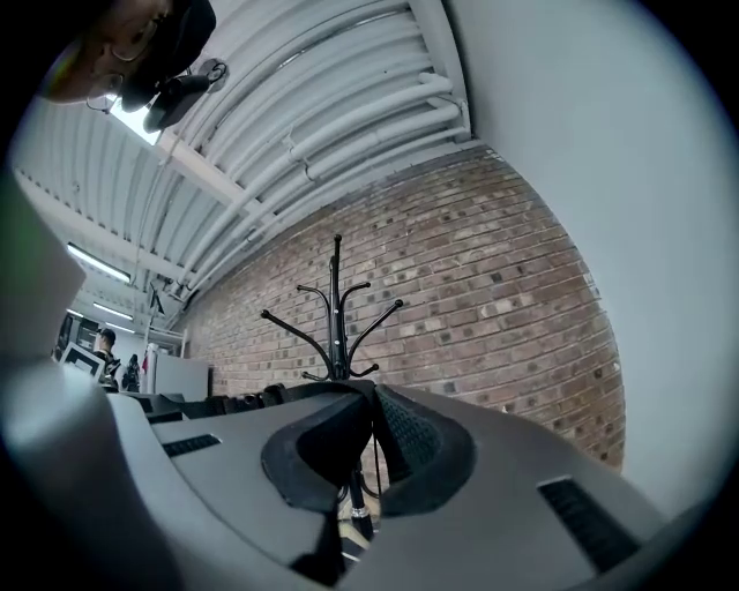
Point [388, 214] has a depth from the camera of 92.4 centimetres.
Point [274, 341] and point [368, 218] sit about 93.6 centimetres from each other.
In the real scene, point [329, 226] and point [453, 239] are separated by 78.7 centimetres, point to point.
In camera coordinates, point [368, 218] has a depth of 97.5 centimetres.
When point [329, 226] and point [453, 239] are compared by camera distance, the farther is point [329, 226].
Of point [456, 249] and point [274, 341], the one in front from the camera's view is point [456, 249].
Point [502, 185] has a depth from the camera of 69.1 centimetres.
